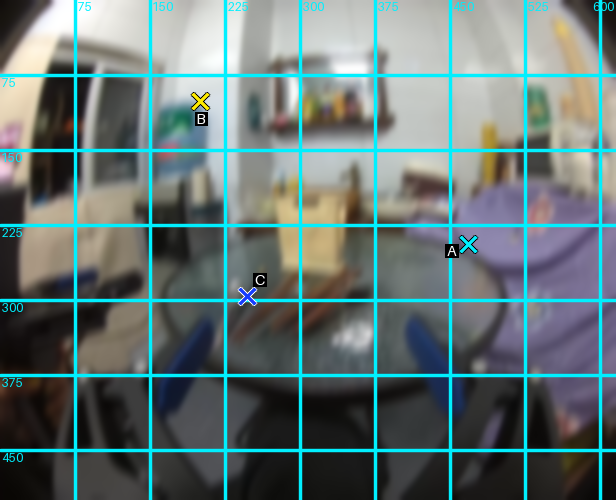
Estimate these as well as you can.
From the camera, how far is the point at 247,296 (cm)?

About 38.6 cm

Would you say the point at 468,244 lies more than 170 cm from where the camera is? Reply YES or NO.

NO

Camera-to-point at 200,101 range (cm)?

About 109.1 cm

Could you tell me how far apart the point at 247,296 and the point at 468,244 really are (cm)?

About 75.8 cm

